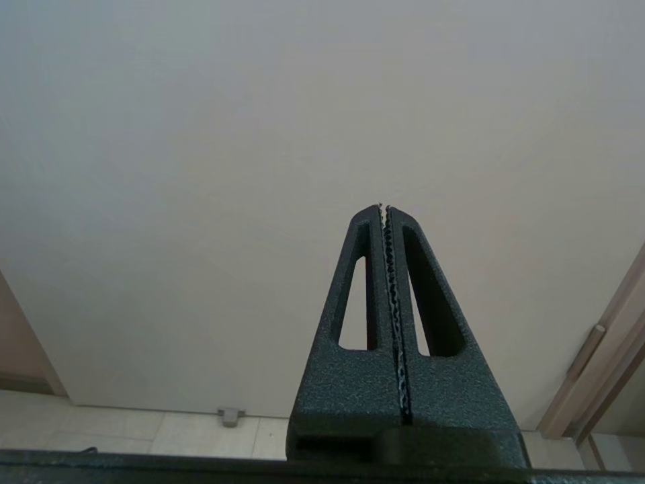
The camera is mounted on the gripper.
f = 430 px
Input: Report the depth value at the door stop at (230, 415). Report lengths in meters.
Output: 0.817
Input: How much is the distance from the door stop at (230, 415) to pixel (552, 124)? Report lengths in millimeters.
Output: 714
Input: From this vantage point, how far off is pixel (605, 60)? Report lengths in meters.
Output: 0.406
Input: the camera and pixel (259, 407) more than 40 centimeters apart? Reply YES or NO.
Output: YES.
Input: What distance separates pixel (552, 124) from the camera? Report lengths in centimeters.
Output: 44.9
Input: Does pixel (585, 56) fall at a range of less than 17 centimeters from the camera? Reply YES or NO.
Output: NO.
